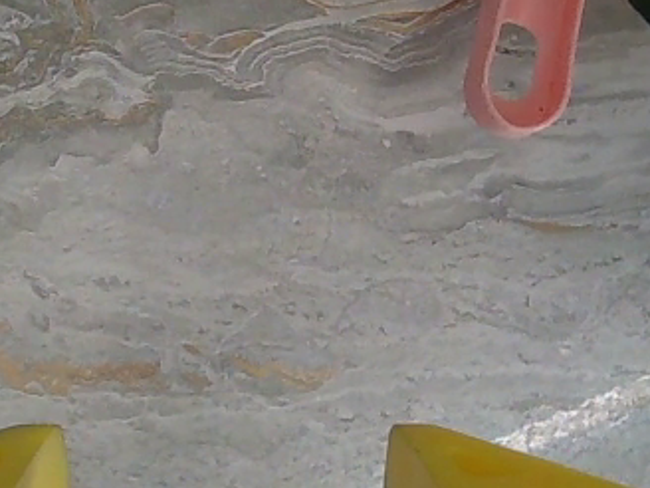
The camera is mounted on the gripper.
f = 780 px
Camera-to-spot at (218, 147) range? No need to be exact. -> I'd estimate 239 millimeters.
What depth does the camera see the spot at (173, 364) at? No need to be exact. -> Roughly 241 millimeters.
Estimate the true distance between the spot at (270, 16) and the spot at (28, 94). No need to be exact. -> Approximately 79 millimeters.
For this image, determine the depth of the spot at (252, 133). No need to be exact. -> I'd estimate 241 millimeters.
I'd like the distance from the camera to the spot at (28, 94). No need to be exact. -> About 227 millimeters.
